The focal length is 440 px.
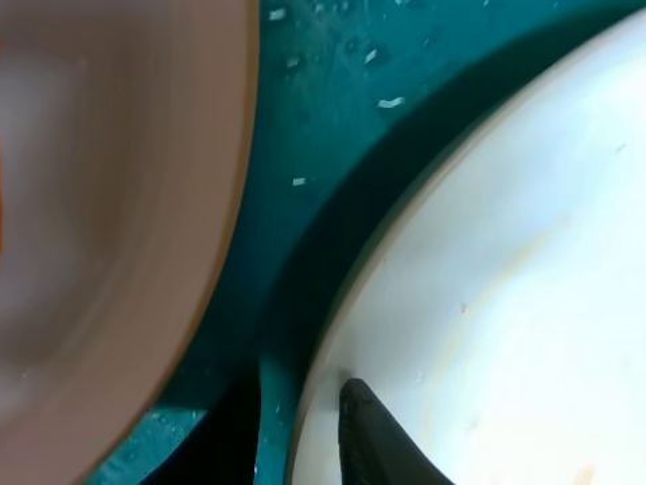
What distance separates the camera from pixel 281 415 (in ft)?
0.30

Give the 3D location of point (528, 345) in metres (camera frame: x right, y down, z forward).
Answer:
(0.047, 0.024, 0.102)

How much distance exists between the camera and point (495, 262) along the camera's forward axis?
3.60 inches

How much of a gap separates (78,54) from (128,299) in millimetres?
39

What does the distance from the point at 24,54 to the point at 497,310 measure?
97 mm

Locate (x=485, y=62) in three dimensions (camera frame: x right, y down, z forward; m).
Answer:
(0.029, -0.032, 0.079)

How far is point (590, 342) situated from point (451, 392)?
3.8 cm

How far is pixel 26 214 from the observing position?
6.7 centimetres

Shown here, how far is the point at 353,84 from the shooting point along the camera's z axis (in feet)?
0.26

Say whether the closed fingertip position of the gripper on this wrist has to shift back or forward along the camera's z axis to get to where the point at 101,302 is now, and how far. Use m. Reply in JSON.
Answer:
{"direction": "back", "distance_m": 0.021}

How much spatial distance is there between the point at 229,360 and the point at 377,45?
6.7 centimetres

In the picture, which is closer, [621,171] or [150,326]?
[150,326]

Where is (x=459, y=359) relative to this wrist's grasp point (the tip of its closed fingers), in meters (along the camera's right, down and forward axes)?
(0.036, -0.008, 0.002)

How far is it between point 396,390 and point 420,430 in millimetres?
14

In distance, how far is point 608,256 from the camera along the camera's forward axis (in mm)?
99

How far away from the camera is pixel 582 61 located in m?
0.08

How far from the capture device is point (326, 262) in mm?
85

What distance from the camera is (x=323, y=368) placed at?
89 millimetres

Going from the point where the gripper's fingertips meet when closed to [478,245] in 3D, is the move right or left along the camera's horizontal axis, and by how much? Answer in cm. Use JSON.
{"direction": "right", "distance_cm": 3.7}

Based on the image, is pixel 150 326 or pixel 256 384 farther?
pixel 256 384

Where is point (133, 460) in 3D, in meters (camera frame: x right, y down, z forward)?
(-0.042, 0.048, 0.094)

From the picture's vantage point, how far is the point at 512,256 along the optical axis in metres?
0.09

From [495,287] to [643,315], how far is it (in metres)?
0.05

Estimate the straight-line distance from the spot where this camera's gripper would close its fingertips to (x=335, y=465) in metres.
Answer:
0.02
